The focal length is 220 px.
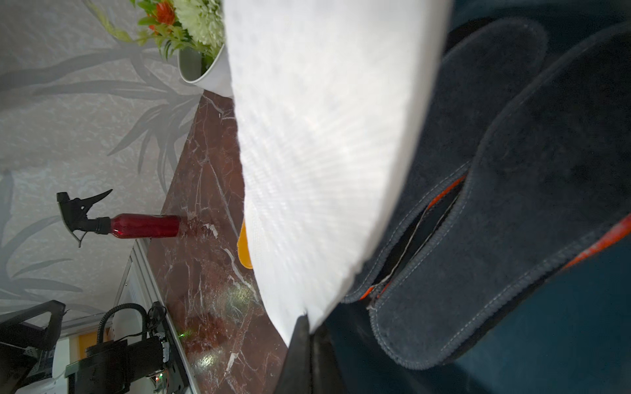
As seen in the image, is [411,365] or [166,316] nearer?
[411,365]

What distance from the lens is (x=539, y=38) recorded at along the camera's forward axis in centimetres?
15.2

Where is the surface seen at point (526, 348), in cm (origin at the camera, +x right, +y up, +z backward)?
(16.2, -10.4, -16.4)

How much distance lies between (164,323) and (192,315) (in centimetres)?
11.2

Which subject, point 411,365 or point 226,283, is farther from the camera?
point 226,283

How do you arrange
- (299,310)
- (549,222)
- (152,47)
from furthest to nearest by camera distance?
(152,47)
(549,222)
(299,310)

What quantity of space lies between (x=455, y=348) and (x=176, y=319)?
1.711 ft

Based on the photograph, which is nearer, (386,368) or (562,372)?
(562,372)

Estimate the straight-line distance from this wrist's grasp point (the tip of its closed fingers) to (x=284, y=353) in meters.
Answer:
0.253

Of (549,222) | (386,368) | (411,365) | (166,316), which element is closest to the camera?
(549,222)

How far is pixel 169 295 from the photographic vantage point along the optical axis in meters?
0.505

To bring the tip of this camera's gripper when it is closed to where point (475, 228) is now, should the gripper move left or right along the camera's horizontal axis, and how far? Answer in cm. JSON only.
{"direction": "right", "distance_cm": 11.9}

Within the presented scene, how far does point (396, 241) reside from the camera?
0.625 feet

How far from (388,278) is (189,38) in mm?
310

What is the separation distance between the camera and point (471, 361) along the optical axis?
18.3cm

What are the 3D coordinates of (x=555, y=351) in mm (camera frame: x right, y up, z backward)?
(173, -100, -155)

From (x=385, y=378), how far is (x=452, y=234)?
13.8 centimetres

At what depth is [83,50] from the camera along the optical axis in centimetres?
40.9

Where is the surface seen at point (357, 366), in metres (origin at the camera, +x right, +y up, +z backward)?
(0.045, -0.143, -0.202)

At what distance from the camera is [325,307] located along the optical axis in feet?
0.278

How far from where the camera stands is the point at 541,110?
0.143 metres

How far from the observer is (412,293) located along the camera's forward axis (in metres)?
0.181

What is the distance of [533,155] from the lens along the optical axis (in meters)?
0.144

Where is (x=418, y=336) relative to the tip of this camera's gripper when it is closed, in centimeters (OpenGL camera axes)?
(8.8, -5.4, -8.4)

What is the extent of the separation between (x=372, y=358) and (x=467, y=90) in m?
0.234

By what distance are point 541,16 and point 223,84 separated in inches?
12.14

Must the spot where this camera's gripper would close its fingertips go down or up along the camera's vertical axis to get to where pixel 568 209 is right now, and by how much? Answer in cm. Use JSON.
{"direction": "up", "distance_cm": 4.4}
